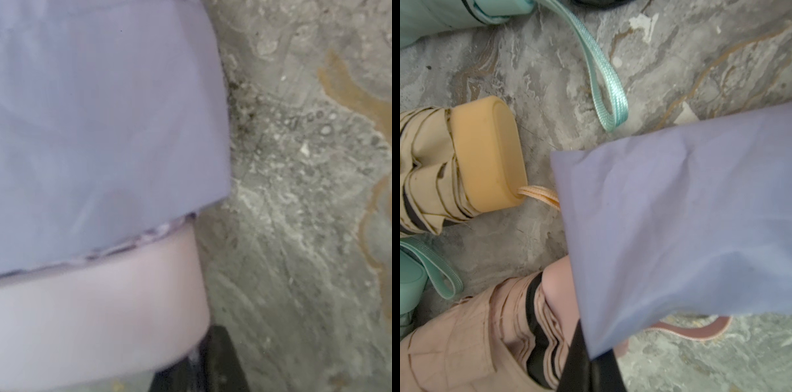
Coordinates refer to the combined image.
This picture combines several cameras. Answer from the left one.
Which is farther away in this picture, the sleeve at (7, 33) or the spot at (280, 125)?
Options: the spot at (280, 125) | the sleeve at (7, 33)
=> the spot at (280, 125)
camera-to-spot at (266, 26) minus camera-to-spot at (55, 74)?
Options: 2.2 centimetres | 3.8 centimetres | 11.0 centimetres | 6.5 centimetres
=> 2.2 centimetres
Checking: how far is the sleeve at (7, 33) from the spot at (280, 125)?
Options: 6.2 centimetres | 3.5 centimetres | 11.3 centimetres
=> 6.2 centimetres
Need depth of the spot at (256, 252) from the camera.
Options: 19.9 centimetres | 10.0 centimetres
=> 10.0 centimetres
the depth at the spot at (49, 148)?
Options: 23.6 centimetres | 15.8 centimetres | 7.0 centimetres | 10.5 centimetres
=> 7.0 centimetres
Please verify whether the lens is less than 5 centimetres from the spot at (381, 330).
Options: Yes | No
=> No
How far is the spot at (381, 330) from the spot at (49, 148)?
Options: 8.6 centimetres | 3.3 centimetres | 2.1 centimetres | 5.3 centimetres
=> 8.6 centimetres
